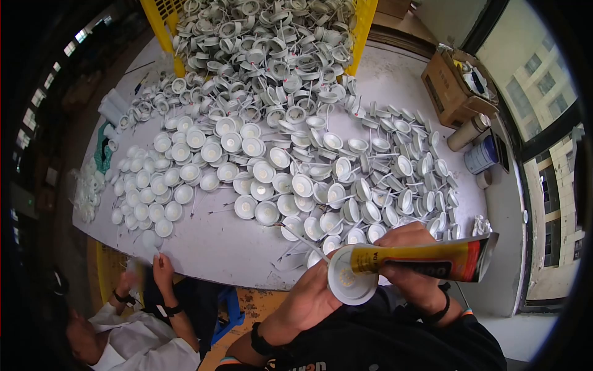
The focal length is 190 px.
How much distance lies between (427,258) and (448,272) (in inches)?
1.01

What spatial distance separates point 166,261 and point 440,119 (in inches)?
49.11

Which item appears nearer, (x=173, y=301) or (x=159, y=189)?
(x=173, y=301)

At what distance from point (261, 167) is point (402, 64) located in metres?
1.003

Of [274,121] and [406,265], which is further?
[274,121]

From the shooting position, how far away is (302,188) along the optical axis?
55.5cm

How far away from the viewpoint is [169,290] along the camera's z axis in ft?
1.266

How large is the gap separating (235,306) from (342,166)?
102.5 centimetres

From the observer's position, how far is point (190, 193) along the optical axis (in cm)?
56.2

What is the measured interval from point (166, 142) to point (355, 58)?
2.649 ft

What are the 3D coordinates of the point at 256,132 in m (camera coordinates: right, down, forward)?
(-0.156, -0.175, 0.636)

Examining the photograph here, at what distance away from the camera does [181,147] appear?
1.913 ft

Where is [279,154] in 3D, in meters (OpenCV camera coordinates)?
(-0.066, -0.088, 0.589)

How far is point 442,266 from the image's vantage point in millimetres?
107

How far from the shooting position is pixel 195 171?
56.6cm

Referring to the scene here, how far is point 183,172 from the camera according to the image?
0.539 meters

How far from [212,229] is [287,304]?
0.437 meters

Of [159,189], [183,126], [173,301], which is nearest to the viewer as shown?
[173,301]

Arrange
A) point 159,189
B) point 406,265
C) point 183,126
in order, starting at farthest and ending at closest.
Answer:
point 183,126
point 159,189
point 406,265

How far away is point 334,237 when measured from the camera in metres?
0.527

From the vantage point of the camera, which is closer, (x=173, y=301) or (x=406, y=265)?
(x=406, y=265)

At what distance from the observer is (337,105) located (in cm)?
71.0

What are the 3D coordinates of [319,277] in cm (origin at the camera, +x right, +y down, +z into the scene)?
(2.1, 10.3, 18.6)
